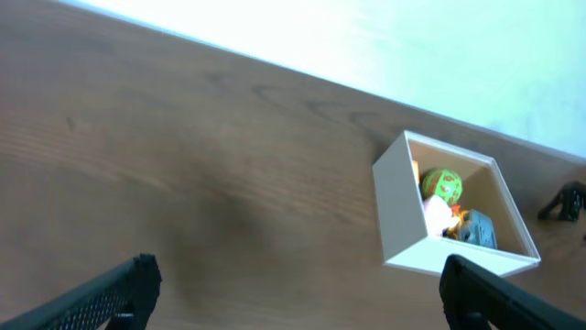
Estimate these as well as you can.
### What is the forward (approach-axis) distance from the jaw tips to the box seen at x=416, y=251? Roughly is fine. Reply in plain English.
The along-axis distance from the fingertips to the box seen at x=416, y=251 works out to 238 millimetres.

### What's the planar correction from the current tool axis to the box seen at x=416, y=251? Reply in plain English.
To line the gripper up with the box seen at x=416, y=251 in its own frame, it should move 164 millimetres right and 209 millimetres down.

